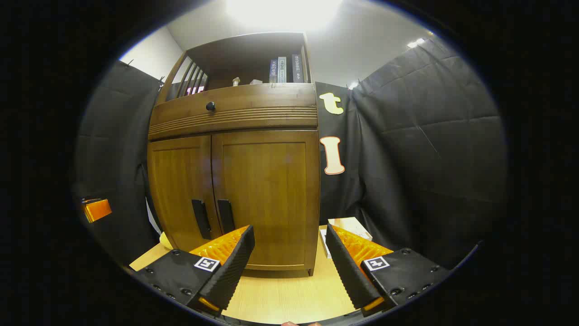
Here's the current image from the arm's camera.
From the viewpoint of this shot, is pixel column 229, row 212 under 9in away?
Nope.

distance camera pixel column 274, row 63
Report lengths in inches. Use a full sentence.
From the lens, pixel column 274, row 63 is about 18.3in away.

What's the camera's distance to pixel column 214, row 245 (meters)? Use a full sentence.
The camera sees pixel column 214, row 245 at a depth of 0.093m.

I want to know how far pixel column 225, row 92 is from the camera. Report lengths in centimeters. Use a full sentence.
Seen from the camera, pixel column 225, row 92 lies at a depth of 32.5cm.

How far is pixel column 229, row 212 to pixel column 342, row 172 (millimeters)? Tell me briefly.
Straight-line distance, pixel column 229, row 212 to pixel column 342, row 172: 963mm.

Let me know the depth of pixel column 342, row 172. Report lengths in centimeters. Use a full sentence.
Pixel column 342, row 172 has a depth from the camera of 110.1cm.

